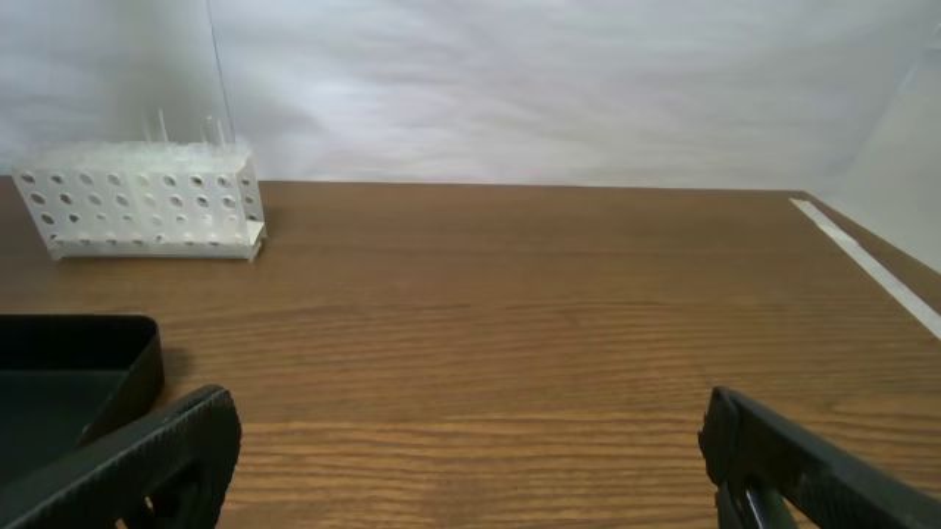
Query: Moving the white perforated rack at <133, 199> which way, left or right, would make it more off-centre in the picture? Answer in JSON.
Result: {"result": "left"}
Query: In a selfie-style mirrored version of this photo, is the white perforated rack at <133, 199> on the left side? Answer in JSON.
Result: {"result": "no"}
